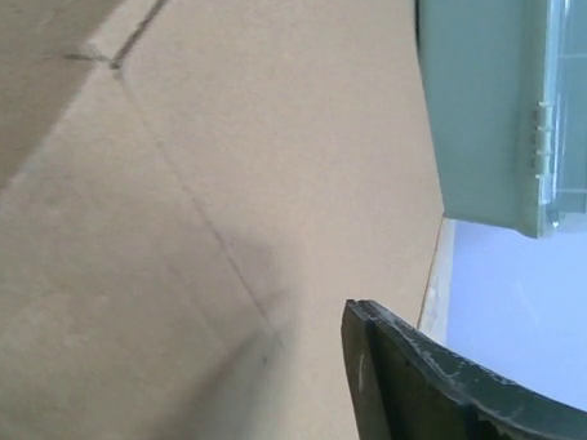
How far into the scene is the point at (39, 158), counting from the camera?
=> 7.7 centimetres.
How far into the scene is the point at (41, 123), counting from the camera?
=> 7.9 centimetres.
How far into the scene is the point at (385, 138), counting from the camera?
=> 24.7 centimetres.
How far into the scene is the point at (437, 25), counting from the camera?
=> 49.7 centimetres.
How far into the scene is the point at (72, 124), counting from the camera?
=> 8.2 centimetres.
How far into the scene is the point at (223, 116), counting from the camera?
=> 12.6 centimetres.
